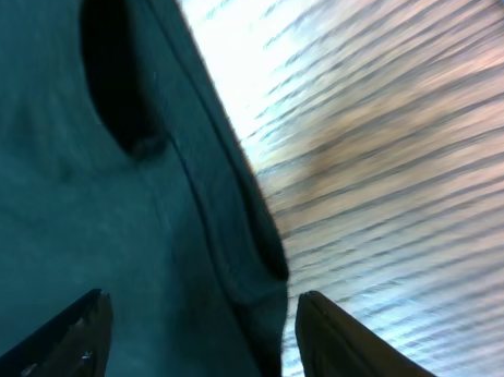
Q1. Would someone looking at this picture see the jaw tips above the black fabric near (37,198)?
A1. No.

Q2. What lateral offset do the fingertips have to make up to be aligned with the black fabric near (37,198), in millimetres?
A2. To be in line with the black fabric near (37,198), the fingertips should slide 76 millimetres to the left.

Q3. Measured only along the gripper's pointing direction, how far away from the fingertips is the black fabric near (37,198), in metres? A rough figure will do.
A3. Depth-wise, along the approach, the black fabric near (37,198) lies in front of the fingers by 0.07 metres.

